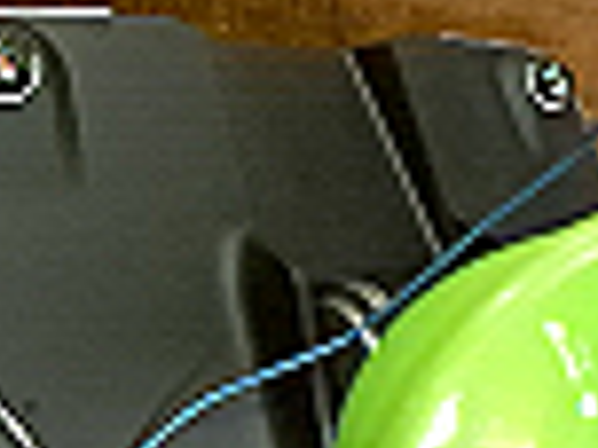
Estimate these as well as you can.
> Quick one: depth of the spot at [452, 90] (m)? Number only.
0.717
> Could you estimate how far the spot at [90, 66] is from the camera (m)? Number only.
0.525
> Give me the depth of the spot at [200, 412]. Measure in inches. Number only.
18.1
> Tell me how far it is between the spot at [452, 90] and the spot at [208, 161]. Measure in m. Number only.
0.289
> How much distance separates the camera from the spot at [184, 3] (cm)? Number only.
91.7
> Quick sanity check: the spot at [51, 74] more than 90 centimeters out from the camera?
no
